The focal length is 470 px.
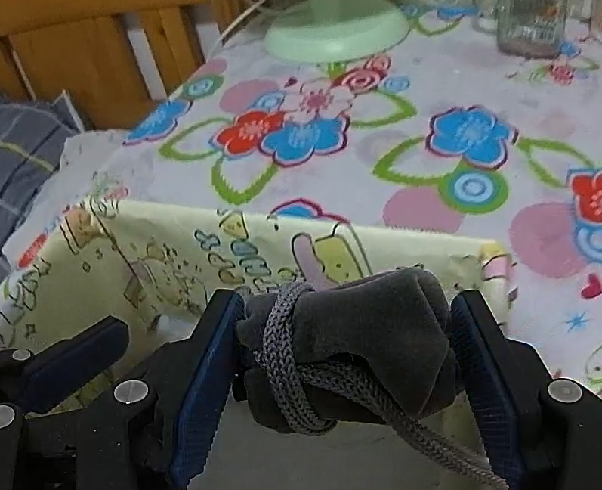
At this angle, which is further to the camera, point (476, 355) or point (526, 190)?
point (526, 190)

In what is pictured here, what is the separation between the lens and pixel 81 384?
15.6 centimetres

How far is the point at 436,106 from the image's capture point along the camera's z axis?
38.5cm

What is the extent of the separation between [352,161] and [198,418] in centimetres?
29.2

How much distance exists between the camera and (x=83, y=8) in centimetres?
71.7

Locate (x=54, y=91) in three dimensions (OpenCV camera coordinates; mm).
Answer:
(-579, -331, 926)

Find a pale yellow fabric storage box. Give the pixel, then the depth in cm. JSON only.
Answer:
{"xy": [170, 262], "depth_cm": 22.1}

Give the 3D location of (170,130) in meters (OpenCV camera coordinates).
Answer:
(-0.129, -0.108, 0.434)

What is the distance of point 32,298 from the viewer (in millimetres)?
184

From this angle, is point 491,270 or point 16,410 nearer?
point 16,410

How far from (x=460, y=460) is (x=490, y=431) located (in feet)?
0.12

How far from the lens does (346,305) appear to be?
0.10 m

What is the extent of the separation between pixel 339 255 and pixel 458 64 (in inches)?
13.38

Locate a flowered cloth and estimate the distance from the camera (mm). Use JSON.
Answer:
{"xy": [502, 149], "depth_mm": 331}

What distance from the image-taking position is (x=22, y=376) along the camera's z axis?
13.3 cm

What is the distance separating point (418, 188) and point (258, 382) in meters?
0.24

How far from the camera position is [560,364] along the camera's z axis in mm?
213

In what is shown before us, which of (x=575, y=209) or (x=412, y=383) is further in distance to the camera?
(x=575, y=209)

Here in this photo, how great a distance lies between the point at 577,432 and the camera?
0.06 m
